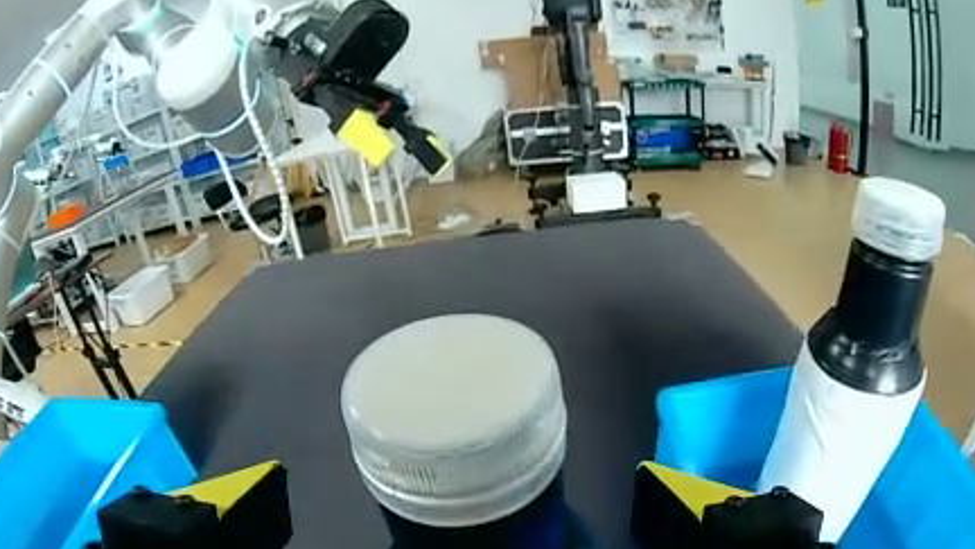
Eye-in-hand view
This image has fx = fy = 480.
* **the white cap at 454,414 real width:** 0.037m
